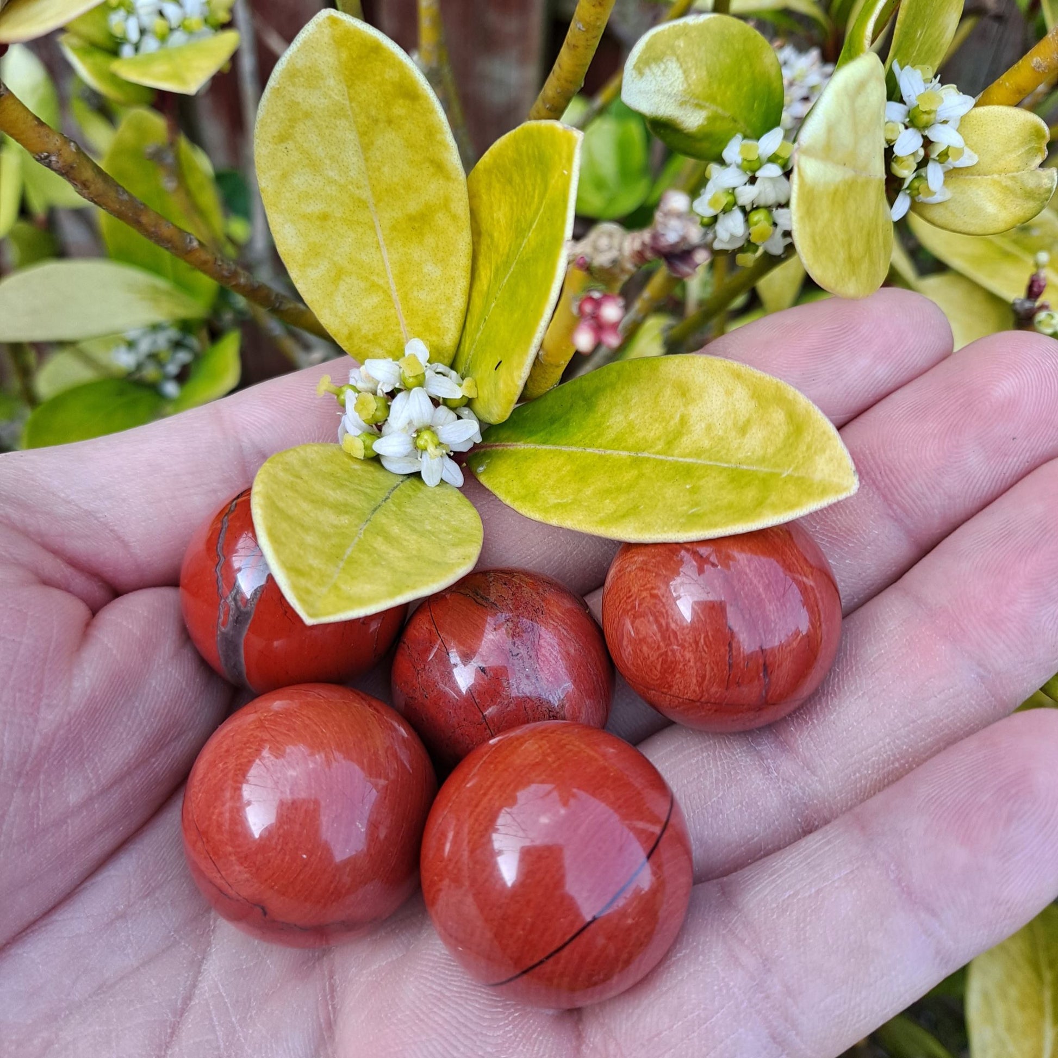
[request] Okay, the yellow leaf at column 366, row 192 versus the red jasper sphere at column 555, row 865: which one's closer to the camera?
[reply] The red jasper sphere is the nearer one.
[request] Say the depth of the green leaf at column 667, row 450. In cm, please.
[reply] About 16.8cm from the camera.
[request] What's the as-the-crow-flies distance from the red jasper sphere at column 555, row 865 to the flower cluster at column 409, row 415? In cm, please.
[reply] Looks like 5.7cm.
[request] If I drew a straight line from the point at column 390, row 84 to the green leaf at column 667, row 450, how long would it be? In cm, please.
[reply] approx 5.4cm
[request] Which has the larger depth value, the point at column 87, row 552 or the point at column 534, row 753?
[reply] The farther one is the point at column 87, row 552.
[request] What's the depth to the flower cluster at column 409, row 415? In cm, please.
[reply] Maybe 17.3cm.
